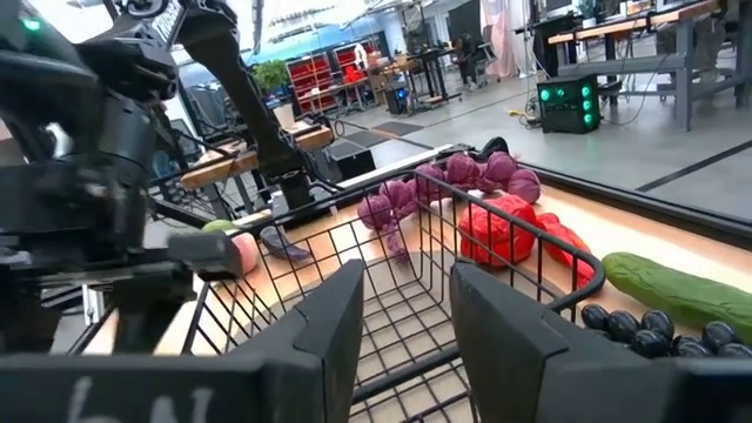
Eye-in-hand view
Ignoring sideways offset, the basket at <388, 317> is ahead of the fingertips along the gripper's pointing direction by 9 inches.
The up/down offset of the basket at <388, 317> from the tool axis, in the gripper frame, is 8 inches down.
